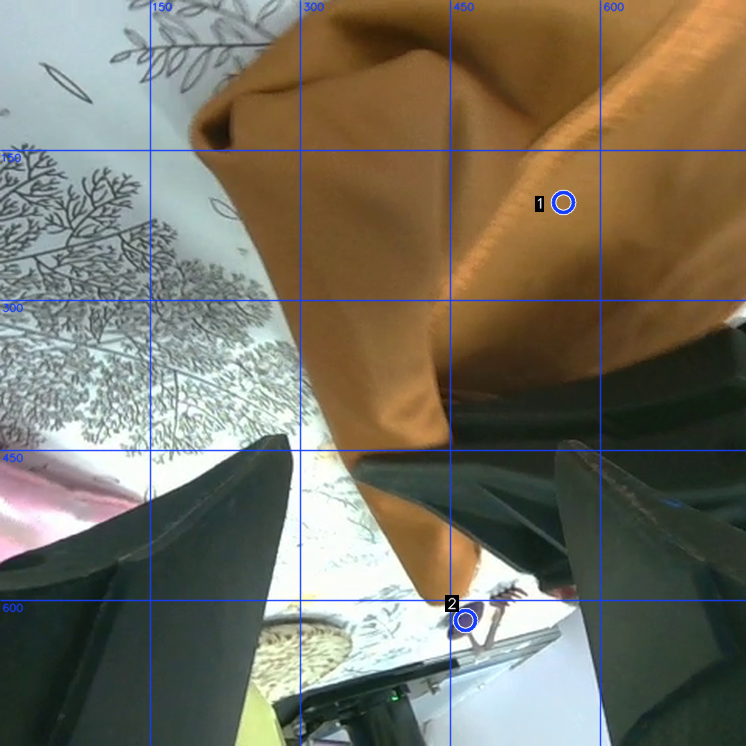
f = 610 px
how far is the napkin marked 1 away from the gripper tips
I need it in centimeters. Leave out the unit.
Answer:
8.4
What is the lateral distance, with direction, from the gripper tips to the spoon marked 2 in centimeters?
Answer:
3.3 to the right
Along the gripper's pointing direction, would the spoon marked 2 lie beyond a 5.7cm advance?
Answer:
yep
